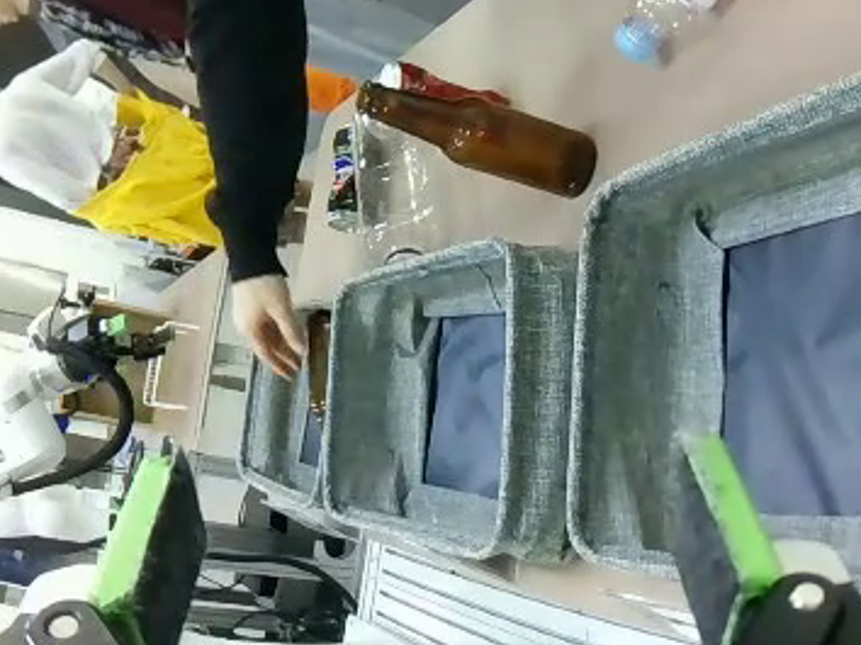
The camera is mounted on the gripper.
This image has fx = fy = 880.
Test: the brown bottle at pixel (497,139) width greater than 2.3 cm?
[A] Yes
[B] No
A
